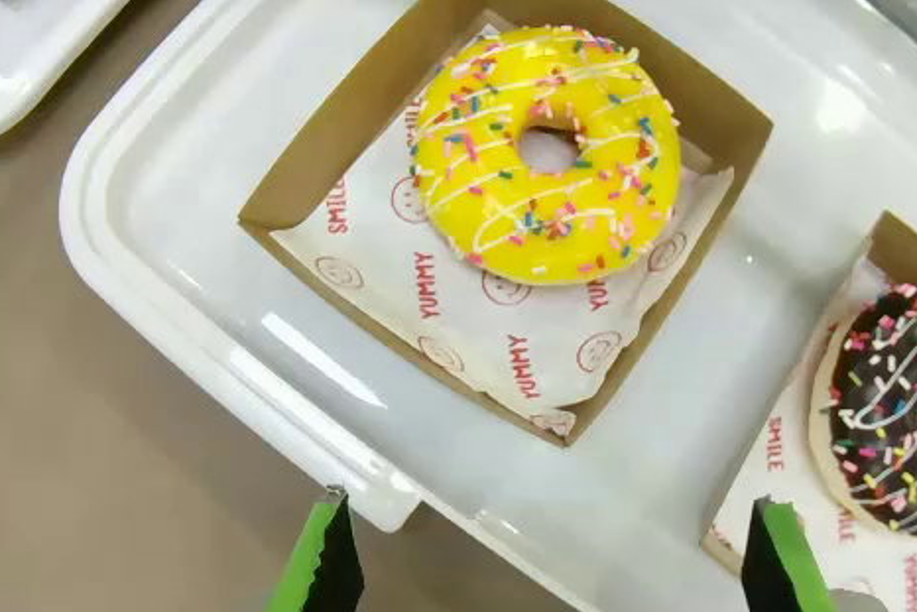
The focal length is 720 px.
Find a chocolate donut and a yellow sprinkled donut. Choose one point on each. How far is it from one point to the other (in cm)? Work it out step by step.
Chocolate donut: at (914, 428), depth ≈ 22.2 cm
Yellow sprinkled donut: at (577, 225), depth ≈ 22.3 cm
Offset in the image plane ≈ 13.8 cm
Depth offset = 22.3 - 22.2 = 0.1 cm
Total distance = √(offset in the image plane² + depth offset²) = √(13.8² + 0.1²) = 13.8 cm
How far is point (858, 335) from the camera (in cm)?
23.3
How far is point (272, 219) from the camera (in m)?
0.23
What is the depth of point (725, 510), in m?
0.24
